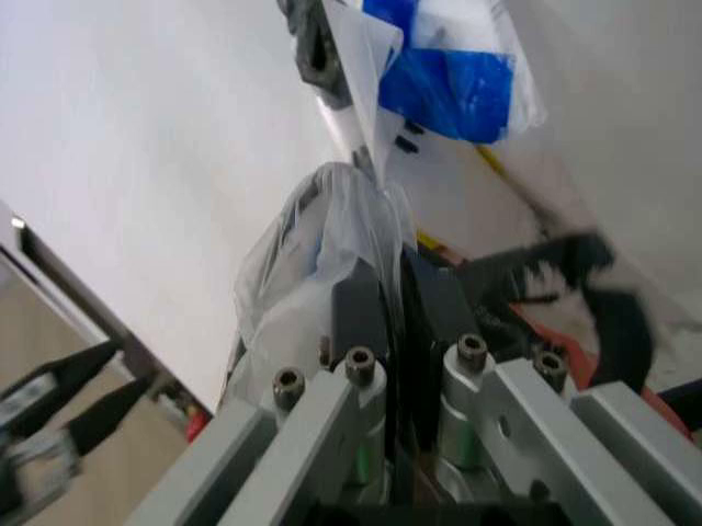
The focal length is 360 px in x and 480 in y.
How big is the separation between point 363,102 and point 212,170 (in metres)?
0.34

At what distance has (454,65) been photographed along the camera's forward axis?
0.27 m

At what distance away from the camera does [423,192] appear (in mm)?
289

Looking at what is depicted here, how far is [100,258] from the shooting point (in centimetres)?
78.6

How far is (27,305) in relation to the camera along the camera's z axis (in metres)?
1.81

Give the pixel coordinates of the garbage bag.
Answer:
(302, 258)

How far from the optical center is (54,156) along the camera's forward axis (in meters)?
0.68

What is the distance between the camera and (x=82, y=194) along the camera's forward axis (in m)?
0.70

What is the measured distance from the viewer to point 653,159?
1.044 feet

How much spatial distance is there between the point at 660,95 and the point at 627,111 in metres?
0.02

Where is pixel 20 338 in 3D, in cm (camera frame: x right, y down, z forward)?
(-162.1, 26.3, 172.0)

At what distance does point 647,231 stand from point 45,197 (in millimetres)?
1045

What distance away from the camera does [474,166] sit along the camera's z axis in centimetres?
31.5

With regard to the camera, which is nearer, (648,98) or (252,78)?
(648,98)

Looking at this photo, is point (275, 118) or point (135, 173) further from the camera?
point (135, 173)

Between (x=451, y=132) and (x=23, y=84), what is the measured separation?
2.466 ft

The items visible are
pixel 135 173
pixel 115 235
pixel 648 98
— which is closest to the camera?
pixel 648 98

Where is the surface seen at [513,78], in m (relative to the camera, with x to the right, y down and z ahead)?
(0.114, -0.099, 0.248)
